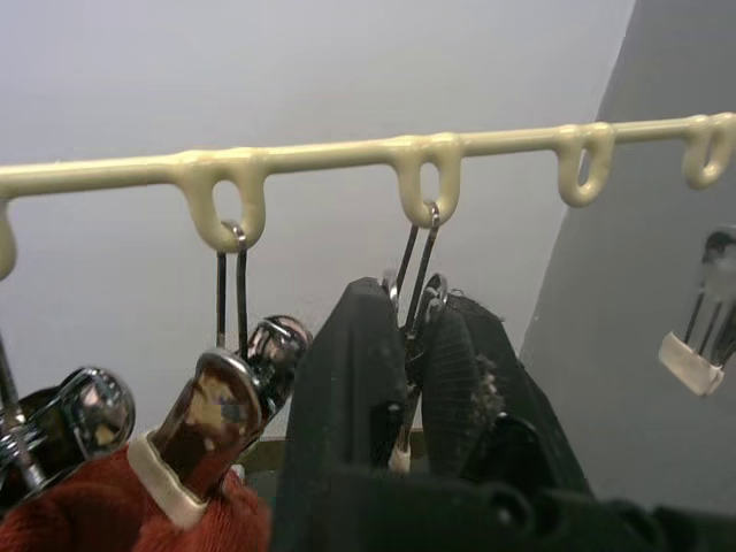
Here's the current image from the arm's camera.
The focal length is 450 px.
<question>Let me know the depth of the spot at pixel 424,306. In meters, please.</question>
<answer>Roughly 0.100 m</answer>
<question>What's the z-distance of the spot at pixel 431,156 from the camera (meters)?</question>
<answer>Roughly 0.102 m</answer>
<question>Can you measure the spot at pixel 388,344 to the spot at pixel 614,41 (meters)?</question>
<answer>Roughly 0.926 m</answer>
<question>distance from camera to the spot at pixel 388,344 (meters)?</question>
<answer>Roughly 0.073 m</answer>
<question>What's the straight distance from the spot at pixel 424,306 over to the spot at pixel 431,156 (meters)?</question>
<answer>Roughly 0.033 m</answer>
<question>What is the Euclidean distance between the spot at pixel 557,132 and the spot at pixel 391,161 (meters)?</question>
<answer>Roughly 0.044 m</answer>
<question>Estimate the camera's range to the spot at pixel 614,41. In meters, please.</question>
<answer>Roughly 0.781 m</answer>
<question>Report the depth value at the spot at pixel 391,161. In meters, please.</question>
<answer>Roughly 0.104 m</answer>
